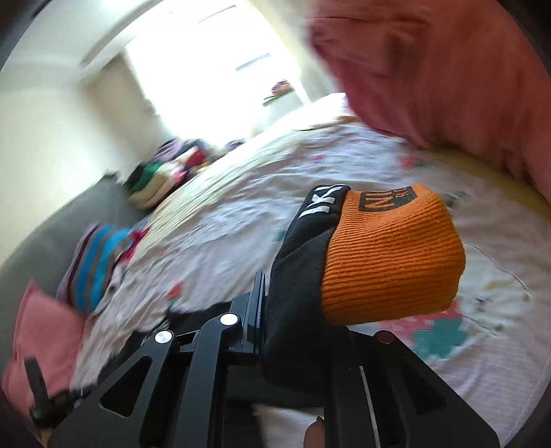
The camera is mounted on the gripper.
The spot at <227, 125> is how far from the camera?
98.8 inches
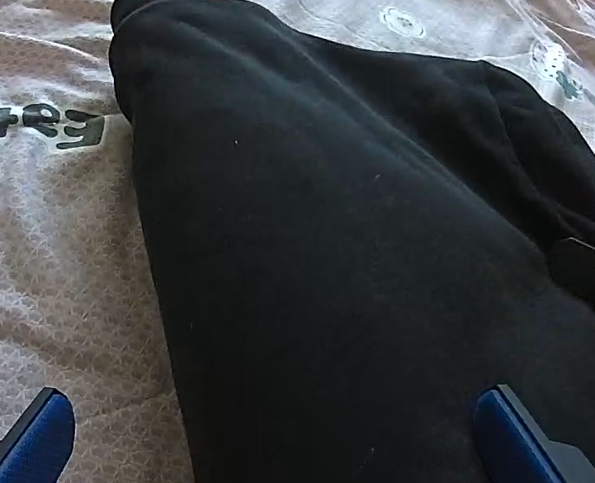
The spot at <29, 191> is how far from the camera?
6.5 inches
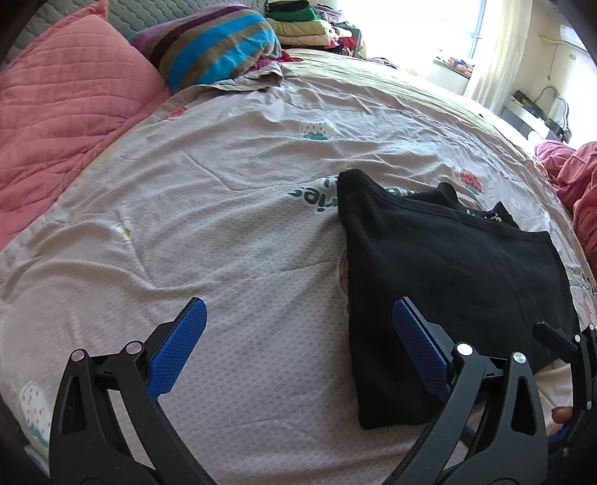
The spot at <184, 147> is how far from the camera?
10.8 inches
